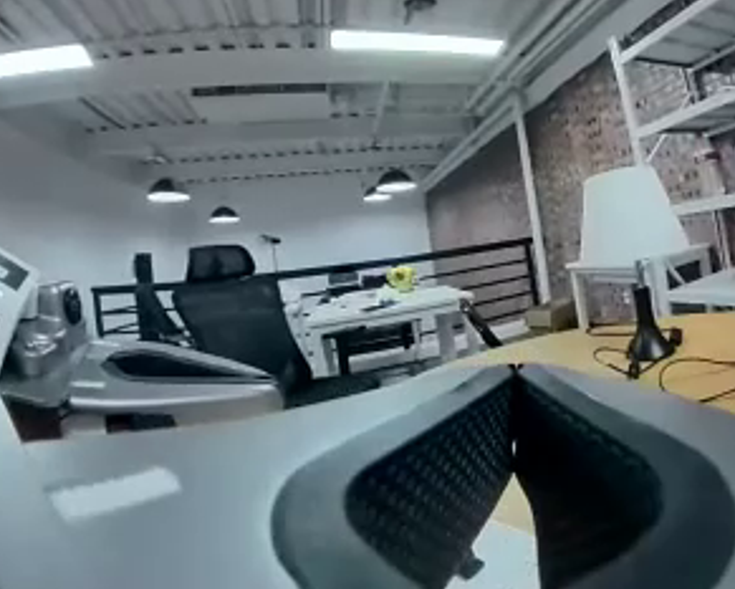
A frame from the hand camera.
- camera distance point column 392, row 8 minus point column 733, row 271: 103 cm
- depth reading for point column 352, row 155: 506 cm
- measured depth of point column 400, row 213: 537 cm
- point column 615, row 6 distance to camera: 168 cm
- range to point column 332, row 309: 199 cm
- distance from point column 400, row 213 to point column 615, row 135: 354 cm
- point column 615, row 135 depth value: 205 cm
